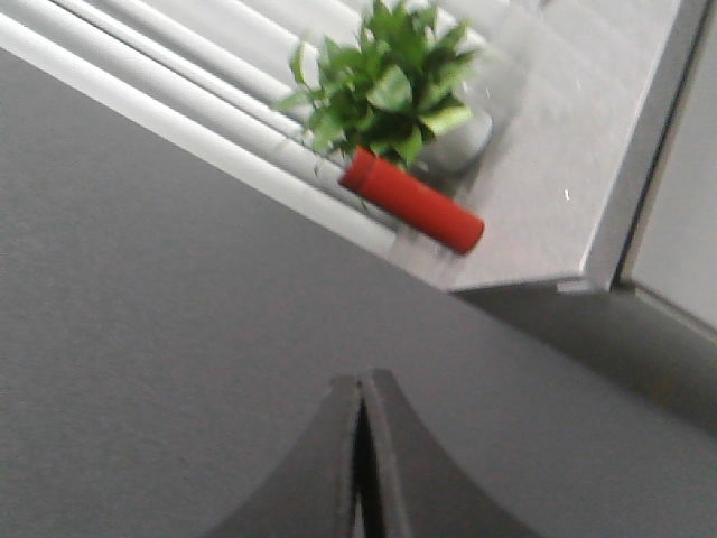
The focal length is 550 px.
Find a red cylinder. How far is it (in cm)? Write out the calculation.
Position in the image: (413, 202)
Edges: (349, 164), (479, 241)
Size in the image = sqrt((479 - 349)^2 + (241 - 164)^2) = 151 px
Actual size: about 21.4 cm
Depth = focal length * actual size / size in the image = 550 * 21.4 / 151 = 77.9 cm
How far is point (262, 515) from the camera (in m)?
0.07
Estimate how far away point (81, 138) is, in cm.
47.7
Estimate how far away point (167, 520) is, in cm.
29.3
